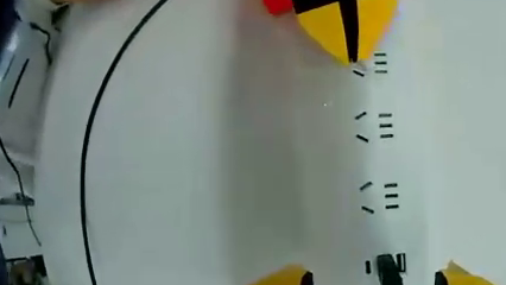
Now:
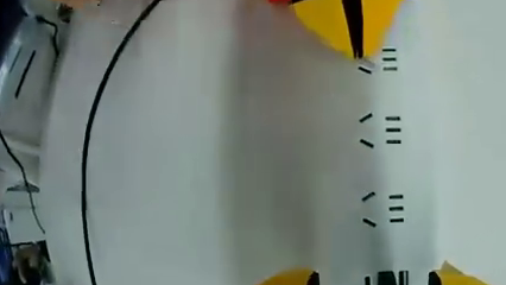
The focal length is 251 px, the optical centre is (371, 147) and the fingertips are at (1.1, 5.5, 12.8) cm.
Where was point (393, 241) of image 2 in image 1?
[389, 226]
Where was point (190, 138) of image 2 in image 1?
[188, 141]
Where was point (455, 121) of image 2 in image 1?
[441, 117]
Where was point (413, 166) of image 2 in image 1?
[405, 158]
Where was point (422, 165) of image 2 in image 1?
[413, 157]
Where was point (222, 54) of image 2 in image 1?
[220, 60]
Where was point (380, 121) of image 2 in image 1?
[374, 118]
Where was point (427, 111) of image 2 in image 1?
[416, 111]
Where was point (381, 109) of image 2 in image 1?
[375, 108]
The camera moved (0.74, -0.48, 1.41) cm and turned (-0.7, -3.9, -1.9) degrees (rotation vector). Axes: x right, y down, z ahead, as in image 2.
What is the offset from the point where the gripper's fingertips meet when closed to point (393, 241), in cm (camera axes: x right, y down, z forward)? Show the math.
Match in image 1: (389, 226)
Lens distortion: too large to triangulate
Estimated depth ≈ 12.9 cm
Right of the camera ≈ 1.2 cm
Down from the camera ≈ 5.1 cm
From the fingertips = (right, down, depth) - fingertips = (1.2, 5.1, 12.9) - (1.1, 5.5, 12.8) = (0.1, -0.4, 0.1) cm
Between the fingers? yes
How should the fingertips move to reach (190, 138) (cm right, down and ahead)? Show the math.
Match in image 1: (188, 141)
Lens distortion: too large to triangulate
Estimated depth ≈ 13.3 cm
Right of the camera ≈ -11.8 cm
Down from the camera ≈ -0.6 cm
From the fingertips = (right, down, depth) - fingertips = (-11.8, -0.6, 13.3) - (1.1, 5.5, 12.8) = (-12.9, -6.1, 0.5) cm
Between the fingers? no
